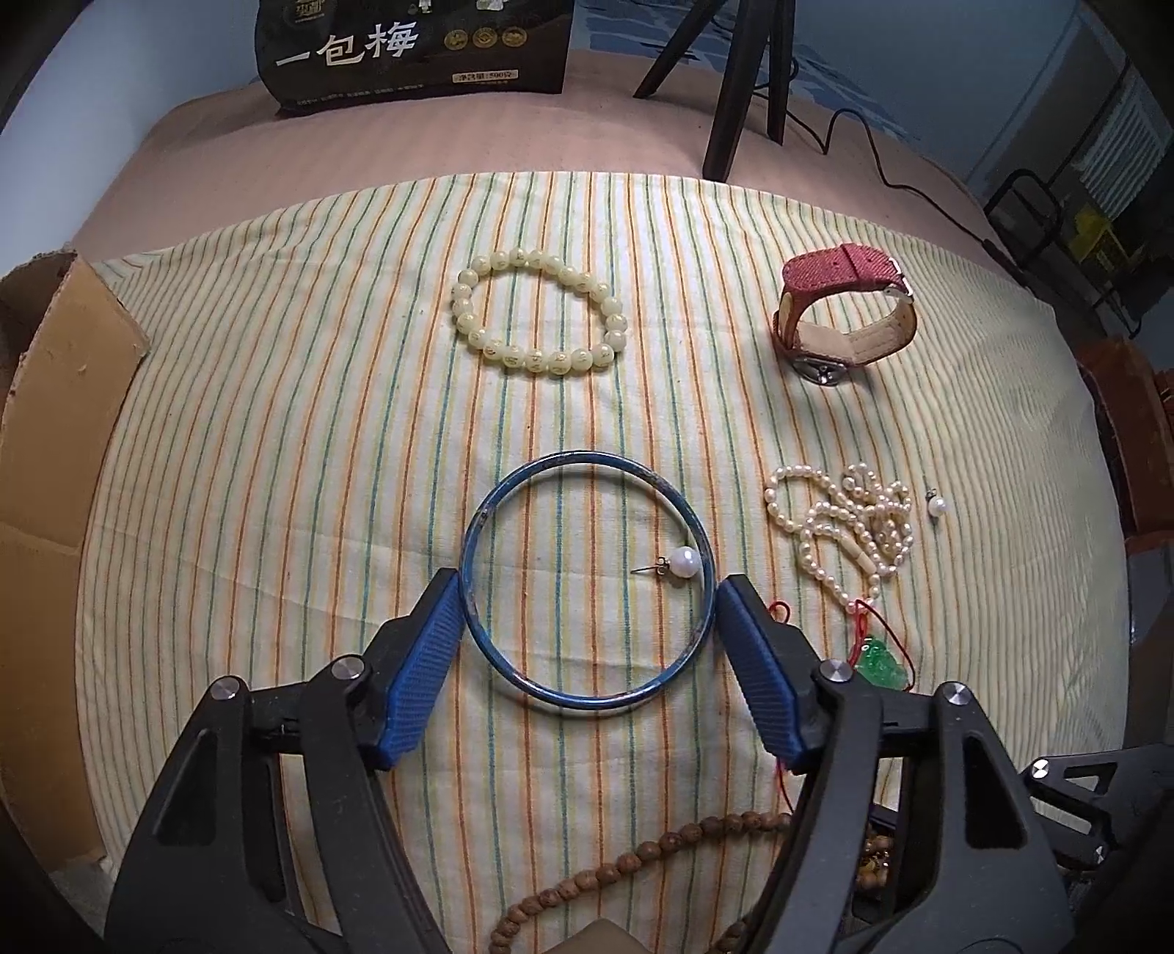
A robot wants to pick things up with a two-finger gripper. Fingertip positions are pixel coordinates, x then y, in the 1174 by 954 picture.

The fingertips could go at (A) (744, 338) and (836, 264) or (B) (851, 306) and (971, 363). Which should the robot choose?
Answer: A

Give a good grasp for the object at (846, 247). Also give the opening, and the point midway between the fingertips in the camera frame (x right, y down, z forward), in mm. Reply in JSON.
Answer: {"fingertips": [[750, 290], [913, 345]], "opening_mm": 81, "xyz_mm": [97, -55, 147]}

